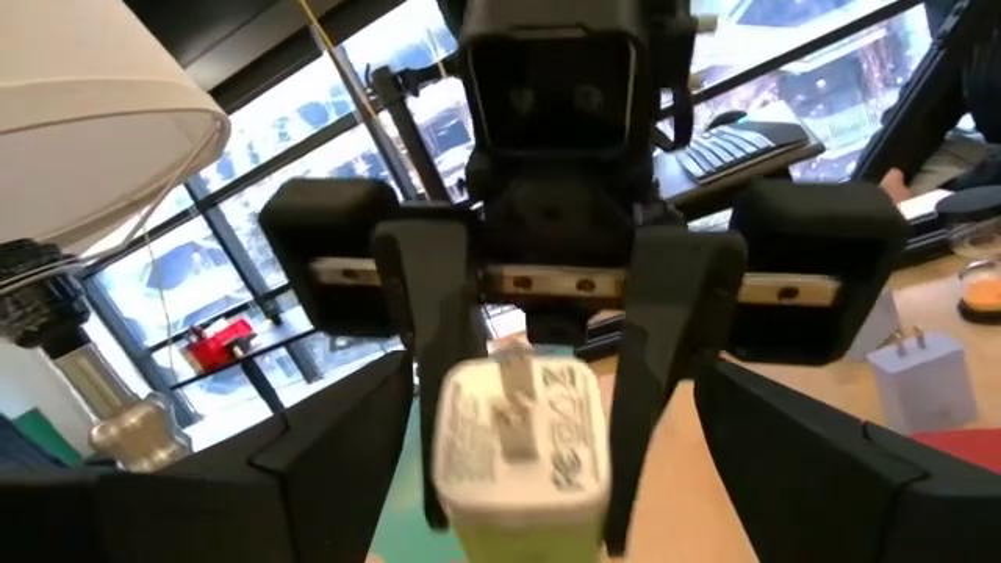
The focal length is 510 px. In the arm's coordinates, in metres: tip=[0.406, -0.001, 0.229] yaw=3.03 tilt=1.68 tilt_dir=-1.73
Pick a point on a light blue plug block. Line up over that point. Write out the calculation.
Light blue plug block: at (923, 376)
Going straight down, the gripper lands at: (551, 375)
Error right in the picture ≈ 0.202 m
Error up in the picture ≈ 0.200 m
Picture right, in the arm's axes = (cos(yaw), sin(yaw)) = (cos(3.03), sin(3.03)) = (-0.994, 0.111)
Picture up, in the arm's axes = (-sin(yaw), cos(yaw)) = (-0.111, -0.994)
Move = error right × picture right + error up × picture up = 0.202 × (-0.994, 0.111) + 0.200 × (-0.111, -0.994) = (-0.223, -0.176) m
Goal = tip + move = (0.406, -0.001) + (-0.223, -0.176) = (0.183, -0.177) m
Distance to move = √((-0.223)² + (-0.176)²) = 0.284 m
Already lined up (within 0.02 m)? 0.284 ≥ 0.02, so no
